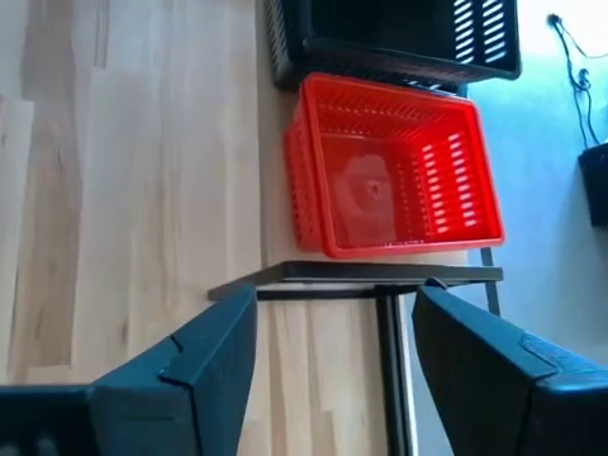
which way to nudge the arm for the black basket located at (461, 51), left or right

Right.

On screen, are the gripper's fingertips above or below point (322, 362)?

Above.

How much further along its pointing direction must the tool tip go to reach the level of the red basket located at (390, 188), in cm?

23 cm.

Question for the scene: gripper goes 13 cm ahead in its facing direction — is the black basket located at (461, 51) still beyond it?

Yes.

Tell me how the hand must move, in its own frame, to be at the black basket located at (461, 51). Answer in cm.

12 cm to the right, 7 cm up, 27 cm forward.

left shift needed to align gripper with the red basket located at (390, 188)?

No.

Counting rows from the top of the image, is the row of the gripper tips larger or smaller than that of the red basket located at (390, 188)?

Larger.

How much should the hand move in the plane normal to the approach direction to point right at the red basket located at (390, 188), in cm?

6 cm to the right, 3 cm down.

